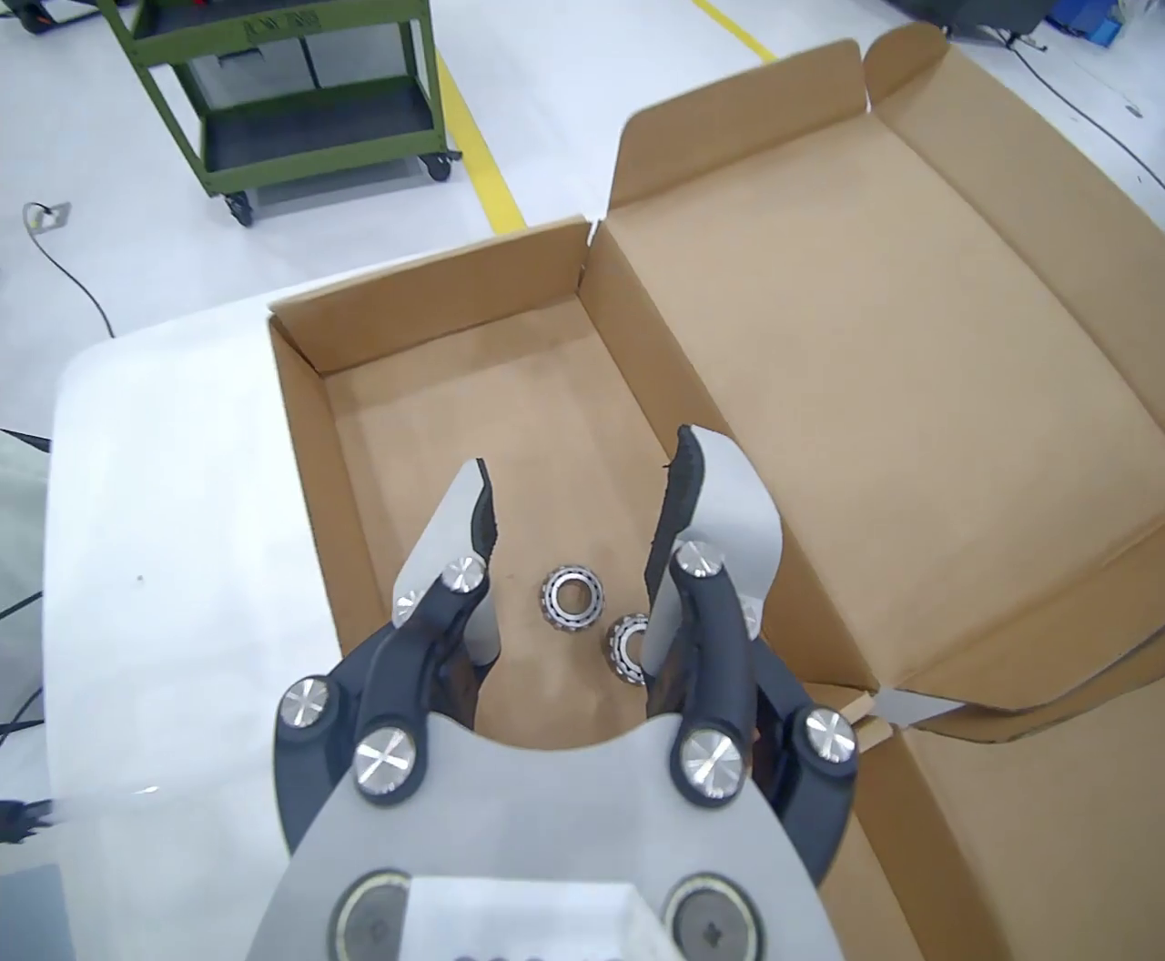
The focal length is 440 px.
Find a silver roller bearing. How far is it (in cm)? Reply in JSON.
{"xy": [572, 591], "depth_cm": 25.4}
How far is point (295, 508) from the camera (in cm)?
27.3
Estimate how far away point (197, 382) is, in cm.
30.5
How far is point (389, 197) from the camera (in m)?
1.218
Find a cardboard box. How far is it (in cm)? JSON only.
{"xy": [856, 291], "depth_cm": 23.7}
